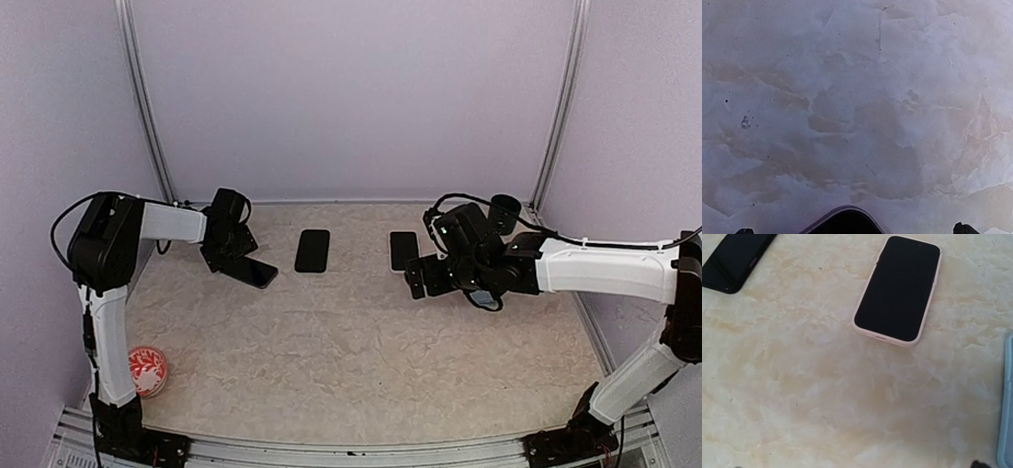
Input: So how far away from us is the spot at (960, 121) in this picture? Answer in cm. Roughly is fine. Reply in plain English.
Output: Looks like 13 centimeters.
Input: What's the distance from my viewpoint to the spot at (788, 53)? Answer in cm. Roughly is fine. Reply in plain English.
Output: Close to 12 centimeters.
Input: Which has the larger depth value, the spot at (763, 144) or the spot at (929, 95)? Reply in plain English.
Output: the spot at (929, 95)
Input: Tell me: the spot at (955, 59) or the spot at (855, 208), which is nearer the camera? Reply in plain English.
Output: The spot at (855, 208) is in front.
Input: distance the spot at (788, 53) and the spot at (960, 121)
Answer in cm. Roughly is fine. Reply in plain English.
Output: Straight line: 9 centimeters.
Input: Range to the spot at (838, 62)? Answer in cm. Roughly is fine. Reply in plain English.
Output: Somewhere near 12 centimeters.
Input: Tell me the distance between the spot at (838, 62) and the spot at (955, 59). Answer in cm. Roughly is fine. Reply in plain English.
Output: Around 6 centimeters.
